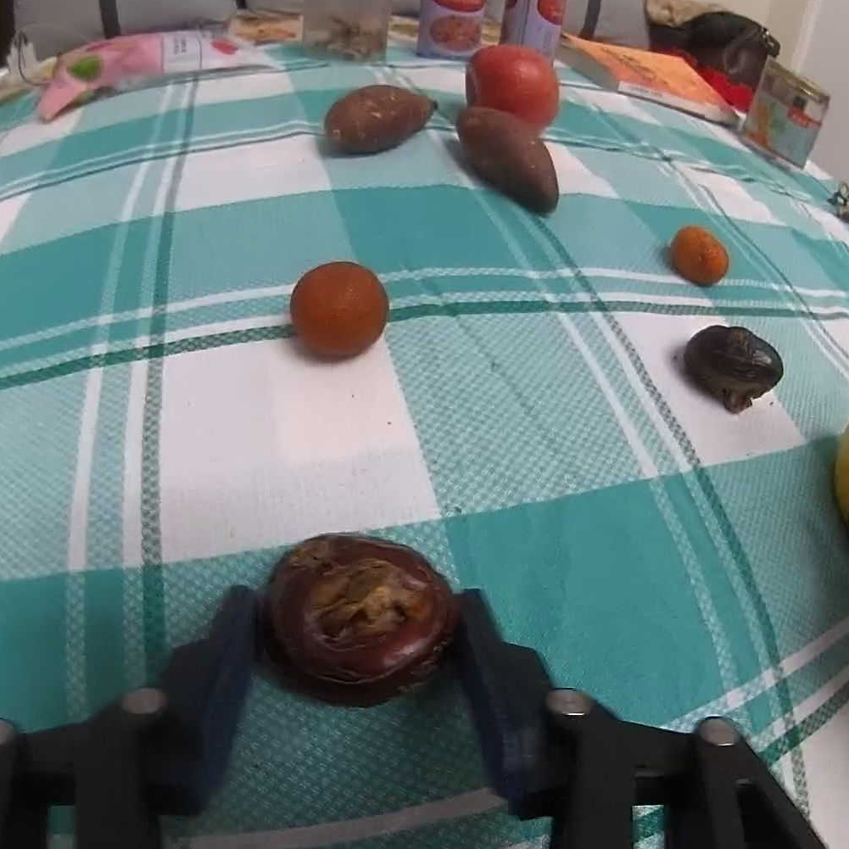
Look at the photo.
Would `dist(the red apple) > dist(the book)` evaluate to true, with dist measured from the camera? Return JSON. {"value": "no"}
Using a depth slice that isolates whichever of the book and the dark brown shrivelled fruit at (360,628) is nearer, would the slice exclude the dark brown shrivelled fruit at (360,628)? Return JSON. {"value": "no"}
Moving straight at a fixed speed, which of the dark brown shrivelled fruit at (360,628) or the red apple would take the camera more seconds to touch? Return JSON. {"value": "the red apple"}
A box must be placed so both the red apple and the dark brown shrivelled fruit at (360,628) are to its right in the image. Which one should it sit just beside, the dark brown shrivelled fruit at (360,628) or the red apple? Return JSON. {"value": "the dark brown shrivelled fruit"}
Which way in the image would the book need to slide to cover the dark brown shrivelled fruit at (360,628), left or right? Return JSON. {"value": "left"}
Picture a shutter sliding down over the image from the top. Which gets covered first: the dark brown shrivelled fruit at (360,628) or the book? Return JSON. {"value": "the book"}
